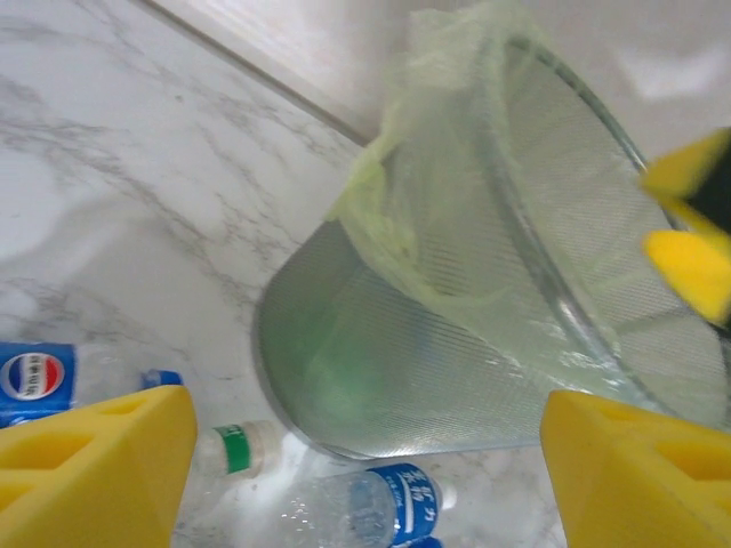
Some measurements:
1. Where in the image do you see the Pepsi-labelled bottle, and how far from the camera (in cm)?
(46, 375), 24.6 cm
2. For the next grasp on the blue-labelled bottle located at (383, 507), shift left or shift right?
right
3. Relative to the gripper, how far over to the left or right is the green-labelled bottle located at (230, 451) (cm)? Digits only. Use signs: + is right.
-9.5
